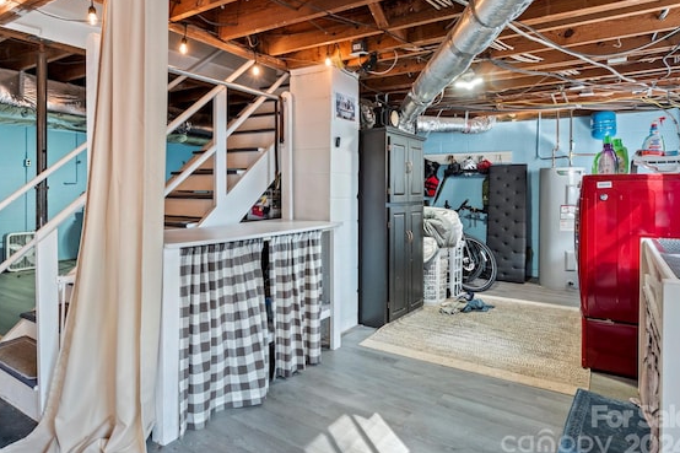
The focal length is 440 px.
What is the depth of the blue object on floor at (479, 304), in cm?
486.3
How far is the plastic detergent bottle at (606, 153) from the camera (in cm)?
391.8
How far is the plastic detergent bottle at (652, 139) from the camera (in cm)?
390.8
